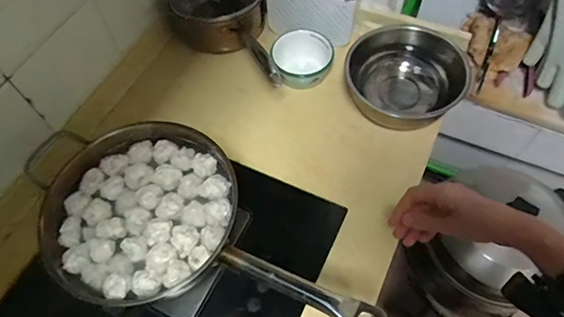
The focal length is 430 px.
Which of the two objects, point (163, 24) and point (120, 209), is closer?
point (120, 209)

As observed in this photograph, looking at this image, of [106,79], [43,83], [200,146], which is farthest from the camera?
[106,79]

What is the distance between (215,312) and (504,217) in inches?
16.01

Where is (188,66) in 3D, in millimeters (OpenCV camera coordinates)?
(-190, -188, 881)

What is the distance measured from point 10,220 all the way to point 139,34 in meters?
0.397

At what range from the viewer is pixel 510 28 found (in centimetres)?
99.5

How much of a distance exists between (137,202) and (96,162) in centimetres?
8.8

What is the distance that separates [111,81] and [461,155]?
864 mm

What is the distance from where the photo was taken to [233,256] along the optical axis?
0.523 meters

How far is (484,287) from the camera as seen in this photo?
888mm

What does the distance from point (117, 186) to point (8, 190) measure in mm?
255

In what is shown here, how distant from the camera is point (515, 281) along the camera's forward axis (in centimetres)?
46.4

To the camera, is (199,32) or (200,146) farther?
(199,32)

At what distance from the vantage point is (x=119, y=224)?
1.857ft

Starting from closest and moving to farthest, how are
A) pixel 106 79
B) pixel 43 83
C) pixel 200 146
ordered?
pixel 200 146 → pixel 43 83 → pixel 106 79

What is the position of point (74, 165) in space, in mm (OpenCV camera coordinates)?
(-282, 9, 586)

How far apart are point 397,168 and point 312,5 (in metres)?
0.359

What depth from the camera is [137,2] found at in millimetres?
789

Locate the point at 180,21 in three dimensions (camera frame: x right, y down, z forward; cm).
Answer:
(-19.5, -26.3, 82.9)

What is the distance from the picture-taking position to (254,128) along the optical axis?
2.535 feet

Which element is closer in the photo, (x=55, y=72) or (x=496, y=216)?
(x=496, y=216)

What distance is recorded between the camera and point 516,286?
0.457 meters

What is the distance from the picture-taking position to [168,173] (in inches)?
23.88
